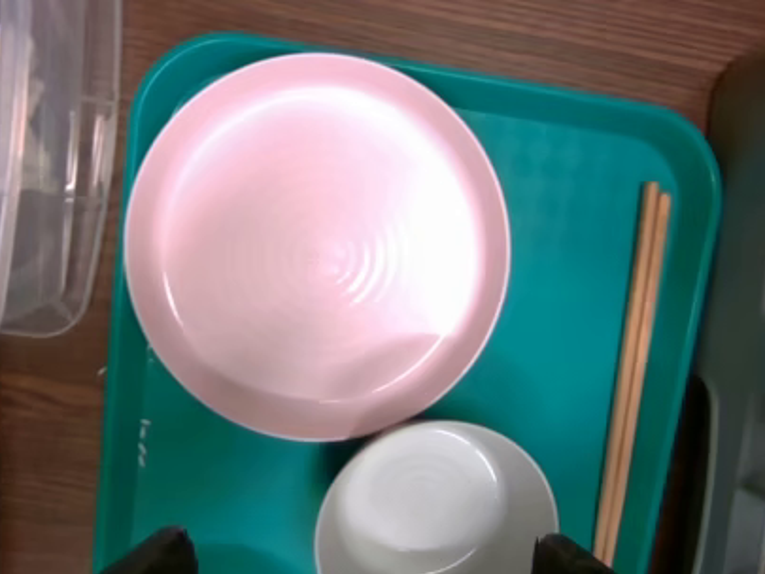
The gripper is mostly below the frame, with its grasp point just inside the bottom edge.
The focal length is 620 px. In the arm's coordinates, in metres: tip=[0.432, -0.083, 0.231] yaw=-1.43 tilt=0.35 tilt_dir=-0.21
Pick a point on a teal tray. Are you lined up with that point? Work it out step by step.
Teal tray: pixel (227, 482)
Spot straight below the gripper: (313, 350)
Error right in the image ≈ -0.047 m
Error up in the image ≈ -0.072 m
Image right, in the arm's axes = (cos(yaw), sin(yaw)) = (cos(-1.43), sin(-1.43)) = (0.140, -0.990)
Image up, in the arm's axes = (-sin(yaw), cos(yaw)) = (0.990, 0.140)
Move = error right * image right + error up * image up = -0.047 * (0.140, -0.990) + (-0.072) * (0.990, 0.140) = (-0.078, 0.036) m
Goal = tip + move = (0.432, -0.083) + (-0.078, 0.036) = (0.354, -0.047) m
Length of the move = sqrt((-0.078)^2 + 0.036^2) = 0.086 m
Lined up (within 0.02 m)? 0.086 >= 0.02, so no
